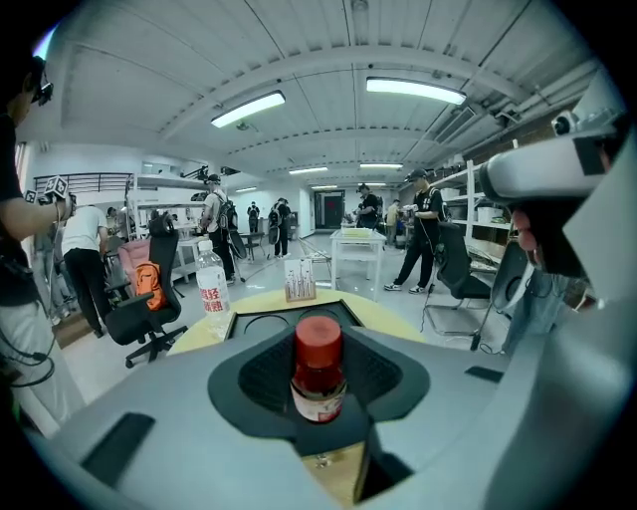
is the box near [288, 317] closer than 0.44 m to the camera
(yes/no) Yes.
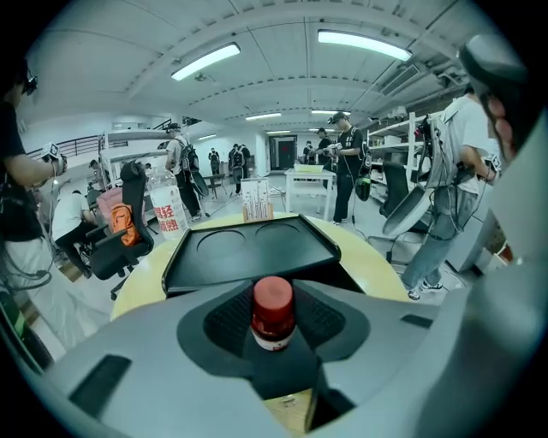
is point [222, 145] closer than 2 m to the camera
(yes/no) No.
